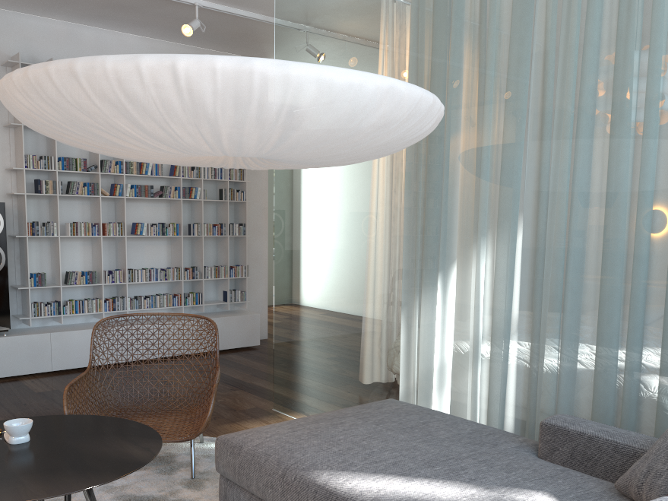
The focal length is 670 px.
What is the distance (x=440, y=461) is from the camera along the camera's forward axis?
2231 millimetres

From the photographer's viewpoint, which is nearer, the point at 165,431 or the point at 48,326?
the point at 165,431

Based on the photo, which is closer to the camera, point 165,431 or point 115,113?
point 115,113

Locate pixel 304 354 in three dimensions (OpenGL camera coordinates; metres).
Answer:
(-0.18, -0.64, -4.08)

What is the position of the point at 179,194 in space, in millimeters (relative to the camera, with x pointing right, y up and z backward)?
(-1370, 495, -6070)

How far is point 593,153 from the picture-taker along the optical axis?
8.48 ft

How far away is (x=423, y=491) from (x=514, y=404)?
1027 millimetres

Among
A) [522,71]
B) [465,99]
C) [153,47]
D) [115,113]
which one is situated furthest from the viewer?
[153,47]

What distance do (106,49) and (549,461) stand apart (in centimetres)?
504

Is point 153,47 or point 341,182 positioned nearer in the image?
point 341,182

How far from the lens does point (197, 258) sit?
6292 mm

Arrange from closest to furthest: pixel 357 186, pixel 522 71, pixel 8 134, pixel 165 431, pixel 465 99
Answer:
1. pixel 522 71
2. pixel 465 99
3. pixel 165 431
4. pixel 357 186
5. pixel 8 134

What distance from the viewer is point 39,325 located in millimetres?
5563

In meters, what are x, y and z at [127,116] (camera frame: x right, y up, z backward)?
(-0.55, 0.35, -1.84)

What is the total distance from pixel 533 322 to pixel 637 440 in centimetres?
76

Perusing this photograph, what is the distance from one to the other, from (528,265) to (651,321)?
56 cm

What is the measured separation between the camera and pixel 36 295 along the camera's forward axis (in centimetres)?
554

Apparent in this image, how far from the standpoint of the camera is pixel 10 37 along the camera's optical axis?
17.6 ft

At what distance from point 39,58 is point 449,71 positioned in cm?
377

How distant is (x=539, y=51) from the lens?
9.09 ft

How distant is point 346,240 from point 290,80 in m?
2.07

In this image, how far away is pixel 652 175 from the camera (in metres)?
2.41

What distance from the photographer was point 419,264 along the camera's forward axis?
331 cm
